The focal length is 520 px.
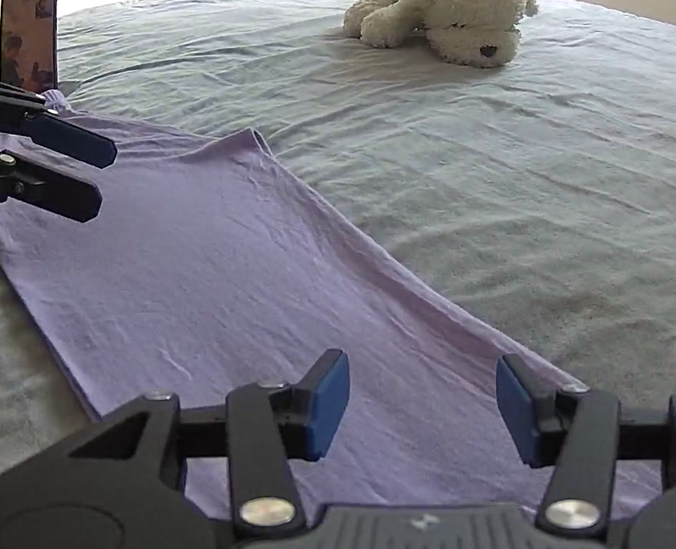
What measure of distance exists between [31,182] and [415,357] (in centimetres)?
17.5

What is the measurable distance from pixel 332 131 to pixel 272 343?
0.752 feet

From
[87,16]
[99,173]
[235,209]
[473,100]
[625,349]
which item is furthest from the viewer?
[87,16]

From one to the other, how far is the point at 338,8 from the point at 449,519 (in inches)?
40.35

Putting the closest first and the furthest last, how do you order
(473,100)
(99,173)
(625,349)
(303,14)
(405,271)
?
(625,349), (405,271), (99,173), (473,100), (303,14)

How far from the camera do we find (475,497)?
0.15m

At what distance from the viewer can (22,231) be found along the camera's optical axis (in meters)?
0.28

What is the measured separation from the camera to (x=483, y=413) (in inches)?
7.04

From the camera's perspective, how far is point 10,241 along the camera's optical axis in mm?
274

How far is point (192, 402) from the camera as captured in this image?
18.8 cm

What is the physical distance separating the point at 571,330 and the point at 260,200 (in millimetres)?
186

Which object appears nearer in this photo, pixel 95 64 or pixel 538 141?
pixel 538 141

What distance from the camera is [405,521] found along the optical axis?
2.24 inches

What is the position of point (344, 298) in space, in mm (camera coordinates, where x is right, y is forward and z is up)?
(3, 234, -11)

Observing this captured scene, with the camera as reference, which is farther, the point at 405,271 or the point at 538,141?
the point at 538,141

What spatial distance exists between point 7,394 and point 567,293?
258mm

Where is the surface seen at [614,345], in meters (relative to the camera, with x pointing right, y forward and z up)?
(0.118, 0.202, -0.033)

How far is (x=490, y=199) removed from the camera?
0.31 meters

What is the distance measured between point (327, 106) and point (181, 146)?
0.462 ft

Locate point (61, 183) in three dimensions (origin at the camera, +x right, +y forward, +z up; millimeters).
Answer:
(-122, 202, 37)

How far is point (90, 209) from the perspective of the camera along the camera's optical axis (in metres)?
0.21

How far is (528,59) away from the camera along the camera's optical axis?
616mm
